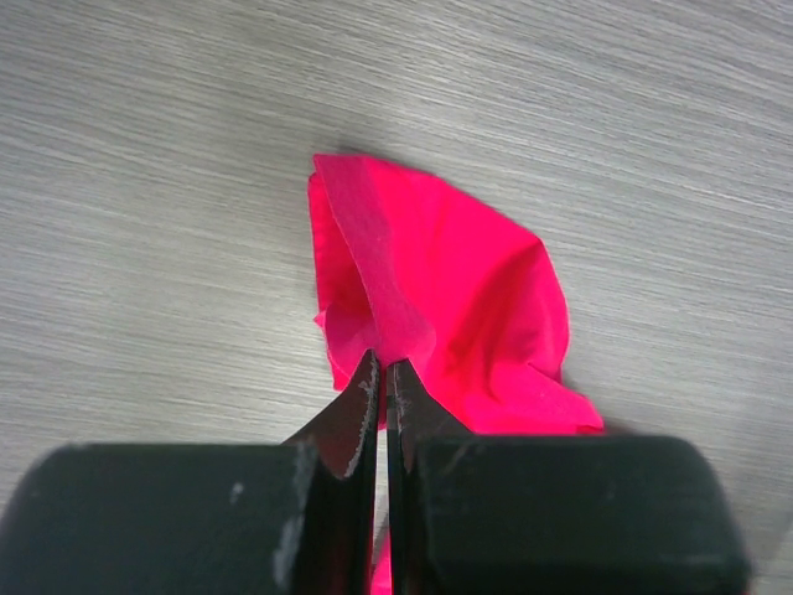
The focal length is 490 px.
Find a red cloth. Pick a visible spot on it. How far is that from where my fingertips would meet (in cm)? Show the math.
Where the fingertips would meet: pixel (386, 360), depth: about 14.9 cm
Red cloth: pixel (430, 279), depth: about 29.9 cm
Ahead = object depth - fingertip depth = 29.9 - 14.9 = 15.0 cm
Right of the fingertips: about 2.3 cm
Down from the fingertips: about -3.1 cm
Distance = sqrt(ahead^2 + right^2 + down^2) = sqrt(15.0^2 + 2.3^2 + (-3.1)^2) = 15.5 cm
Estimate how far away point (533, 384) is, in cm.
31.8
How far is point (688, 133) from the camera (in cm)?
30.1
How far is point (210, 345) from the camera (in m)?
0.309
